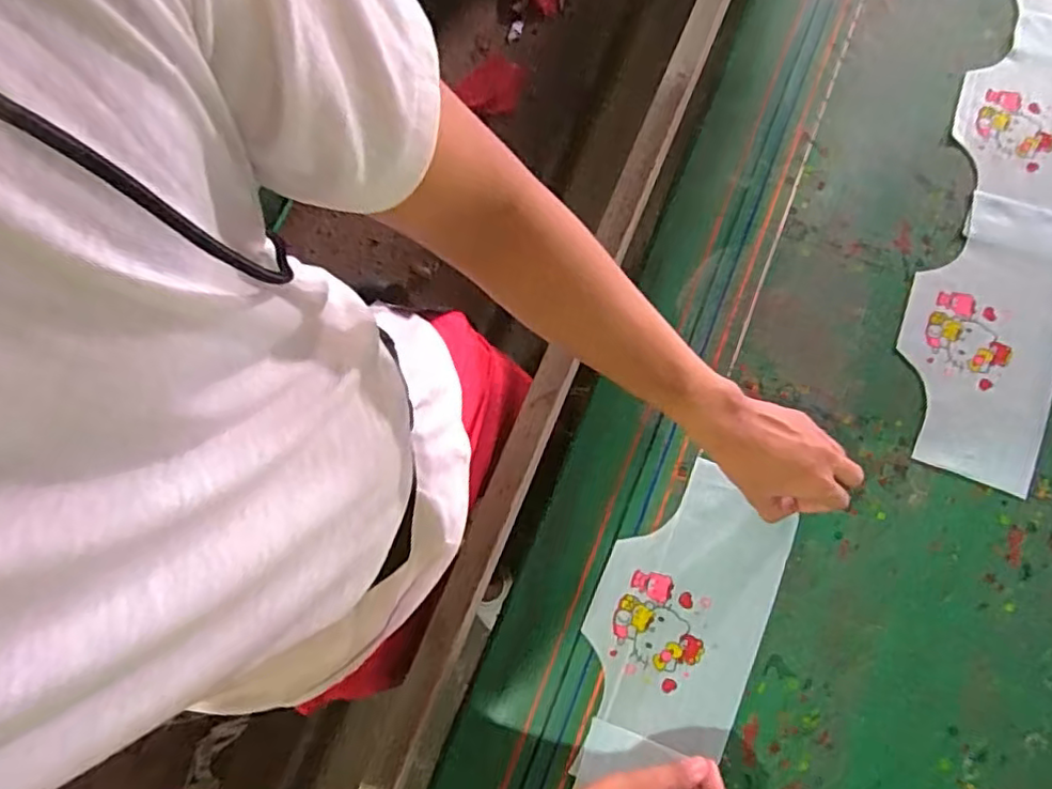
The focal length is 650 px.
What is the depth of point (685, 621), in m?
0.60
